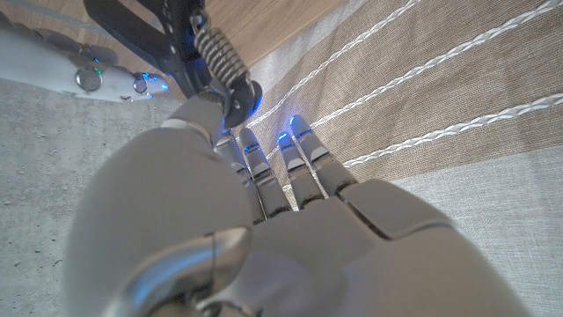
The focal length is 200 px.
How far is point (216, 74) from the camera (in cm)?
10.0
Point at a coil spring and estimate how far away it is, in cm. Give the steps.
Position in the image: (212, 43)
Endpoints: (203, 58), (228, 41)
Span in the image = sqrt((228 - 203)^2 + (58 - 41)^2) = 30 px
Actual span: about 1.5 cm
Depth = focal length * actual span / span in the image = 200 * 1.5 / 30 = 10.0 cm
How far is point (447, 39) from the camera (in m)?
0.311
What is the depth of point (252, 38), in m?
0.461
